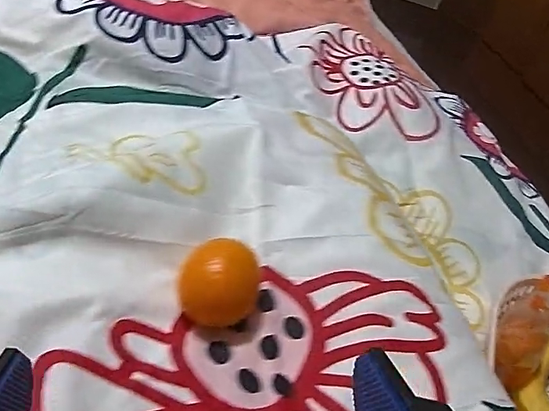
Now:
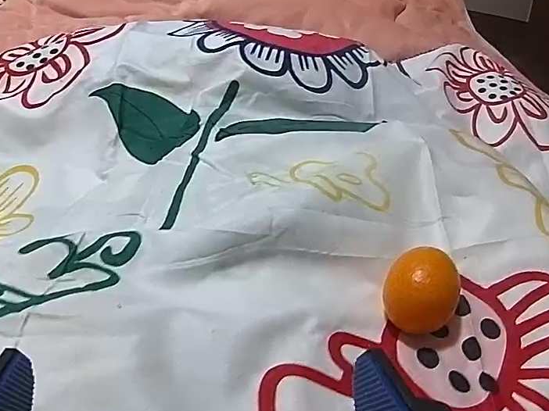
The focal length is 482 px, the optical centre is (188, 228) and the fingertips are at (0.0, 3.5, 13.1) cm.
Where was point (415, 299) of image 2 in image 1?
[208, 291]
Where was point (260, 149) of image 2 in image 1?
[87, 120]
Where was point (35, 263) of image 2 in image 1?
out of view
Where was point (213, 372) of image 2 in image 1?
out of view
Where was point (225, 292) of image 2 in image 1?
[12, 271]
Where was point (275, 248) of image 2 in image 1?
[71, 228]
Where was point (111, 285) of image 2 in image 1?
out of view
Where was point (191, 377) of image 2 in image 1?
out of view
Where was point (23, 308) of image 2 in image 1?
out of view
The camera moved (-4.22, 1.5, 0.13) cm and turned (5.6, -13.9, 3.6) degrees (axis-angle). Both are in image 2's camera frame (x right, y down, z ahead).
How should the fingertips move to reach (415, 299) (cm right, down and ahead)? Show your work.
In image 1: (208, 291)
Lens distortion: too large to triangulate
Depth ≈ 19.9 cm
Right of the camera ≈ 10.2 cm
Down from the camera ≈ 3.2 cm
Offset = (right, down, depth) - fingertips = (10.2, 3.2, 19.9) - (0.0, 3.5, 13.1) = (10.2, -0.3, 6.8) cm
Would the fingertips close on that exact spot? no
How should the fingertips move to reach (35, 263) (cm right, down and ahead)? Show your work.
In image 1: out of view, so can't triangulate
Depth ≈ 21.8 cm
Right of the camera ≈ -7.2 cm
Down from the camera ≈ 1.7 cm
Offset = (right, down, depth) - fingertips = (-7.2, 1.7, 21.8) - (0.0, 3.5, 13.1) = (-7.2, -1.8, 8.7) cm
Would the fingertips close on that exact spot? no
